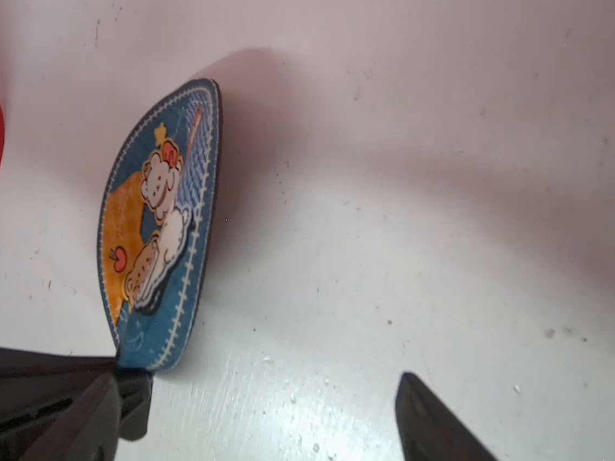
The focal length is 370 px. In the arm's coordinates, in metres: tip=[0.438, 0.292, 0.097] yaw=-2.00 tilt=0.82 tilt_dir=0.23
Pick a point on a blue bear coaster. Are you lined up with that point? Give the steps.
Blue bear coaster: at (133, 215)
Spot straight below the gripper: (364, 334)
Error right in the picture ≈ -0.119 m
Error up in the picture ≈ 0.051 m
Picture right, in the arm's axes = (cos(yaw), sin(yaw)) = (cos(-2.00), sin(-2.00)) = (-0.416, -0.909)
Picture up, in the arm's axes = (-sin(yaw), cos(yaw)) = (0.909, -0.416)
Move = error right · picture right + error up · picture up = -0.119 · (-0.416, -0.909) + 0.051 · (0.909, -0.416) = (0.096, 0.087) m
Goal = tip + move = (0.438, 0.292) + (0.096, 0.087) = (0.534, 0.379) m
Length of the move = √(0.096² + 0.087²) = 0.130 m
Lined up (within 0.02 m)? 0.130 ≥ 0.02, so no
